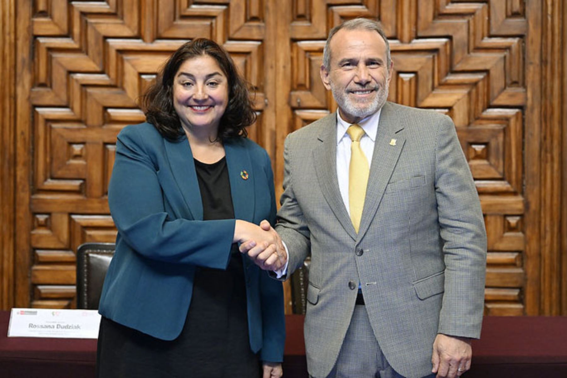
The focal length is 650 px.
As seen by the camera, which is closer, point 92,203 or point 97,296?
point 97,296

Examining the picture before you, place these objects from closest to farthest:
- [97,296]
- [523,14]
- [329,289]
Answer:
[329,289], [97,296], [523,14]

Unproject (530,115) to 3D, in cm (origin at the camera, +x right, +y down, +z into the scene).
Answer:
(138, -41, 363)

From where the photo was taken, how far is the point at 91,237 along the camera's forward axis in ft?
12.3

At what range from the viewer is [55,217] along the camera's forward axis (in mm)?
3754

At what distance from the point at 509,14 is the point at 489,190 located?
98 cm

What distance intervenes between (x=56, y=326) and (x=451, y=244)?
132cm

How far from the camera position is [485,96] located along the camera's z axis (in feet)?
12.0

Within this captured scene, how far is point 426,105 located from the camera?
3682 mm

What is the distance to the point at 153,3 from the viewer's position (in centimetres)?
368

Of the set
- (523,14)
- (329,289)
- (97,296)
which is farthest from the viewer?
(523,14)

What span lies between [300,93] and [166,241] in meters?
2.12

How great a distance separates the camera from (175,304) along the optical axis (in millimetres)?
1773

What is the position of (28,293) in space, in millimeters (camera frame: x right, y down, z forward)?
(-1473, 602, 3758)

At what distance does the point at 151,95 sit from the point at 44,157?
1.99 metres

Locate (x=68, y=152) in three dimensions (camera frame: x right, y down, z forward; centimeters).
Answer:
(-124, -21, 375)

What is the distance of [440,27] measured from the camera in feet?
11.9

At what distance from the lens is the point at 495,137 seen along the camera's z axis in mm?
3652

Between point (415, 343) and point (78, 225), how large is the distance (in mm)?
2521

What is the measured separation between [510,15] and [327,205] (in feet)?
7.63

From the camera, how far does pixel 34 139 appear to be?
375 centimetres

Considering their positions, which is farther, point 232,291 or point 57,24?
point 57,24

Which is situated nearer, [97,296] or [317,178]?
[317,178]
